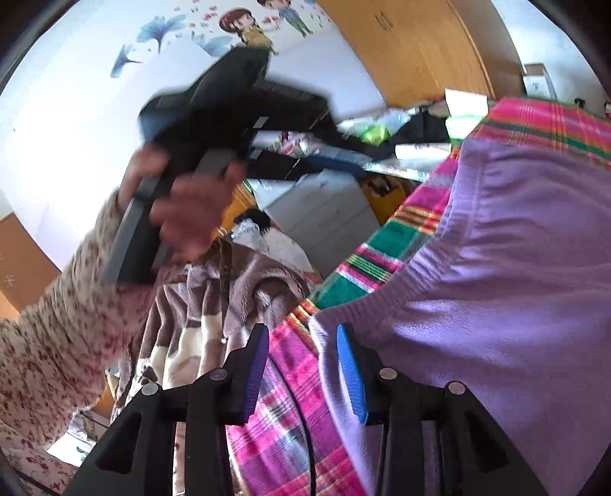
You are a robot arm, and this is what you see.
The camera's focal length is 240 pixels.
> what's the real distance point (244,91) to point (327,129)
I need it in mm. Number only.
62
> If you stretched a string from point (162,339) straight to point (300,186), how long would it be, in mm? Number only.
830
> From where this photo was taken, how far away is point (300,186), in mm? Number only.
893
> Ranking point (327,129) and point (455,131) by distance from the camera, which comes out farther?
point (455,131)
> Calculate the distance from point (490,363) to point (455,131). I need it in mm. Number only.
608
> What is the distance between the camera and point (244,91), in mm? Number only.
103
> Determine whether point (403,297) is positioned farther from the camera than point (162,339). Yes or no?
no
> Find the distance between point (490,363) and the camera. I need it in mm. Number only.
93
